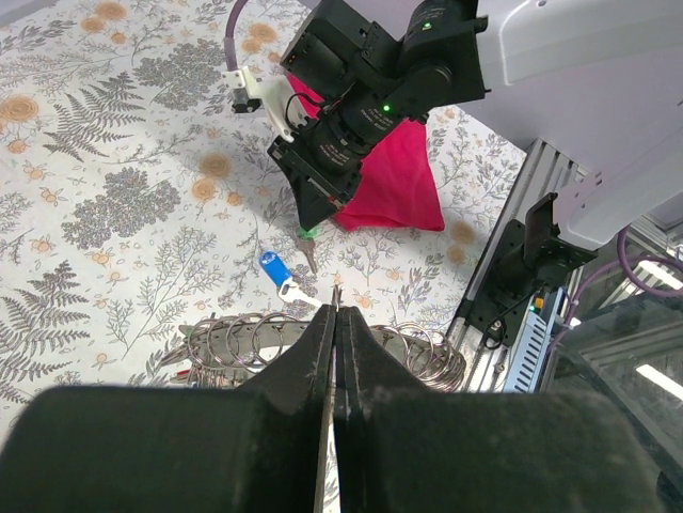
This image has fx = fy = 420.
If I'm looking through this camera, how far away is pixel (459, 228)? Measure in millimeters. 609 millimeters
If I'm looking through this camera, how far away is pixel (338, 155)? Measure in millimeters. 404 millimeters
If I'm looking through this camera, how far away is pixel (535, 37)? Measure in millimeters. 281 millimeters
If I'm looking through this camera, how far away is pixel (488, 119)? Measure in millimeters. 773 millimeters
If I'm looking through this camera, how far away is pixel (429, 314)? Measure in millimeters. 533 millimeters
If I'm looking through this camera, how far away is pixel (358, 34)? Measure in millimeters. 328 millimeters
